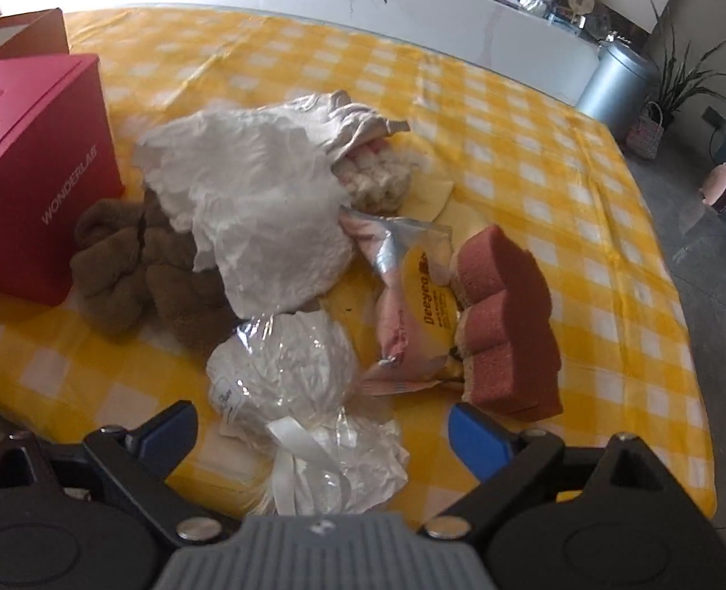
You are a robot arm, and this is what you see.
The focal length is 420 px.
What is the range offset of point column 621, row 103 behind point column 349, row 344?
1031 mm
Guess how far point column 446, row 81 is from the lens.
468 mm
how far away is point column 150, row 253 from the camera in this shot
200 mm
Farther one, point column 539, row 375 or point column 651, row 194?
point column 651, row 194
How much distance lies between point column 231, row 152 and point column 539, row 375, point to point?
216 mm
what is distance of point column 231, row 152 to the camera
227 mm
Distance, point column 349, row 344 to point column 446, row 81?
405 mm
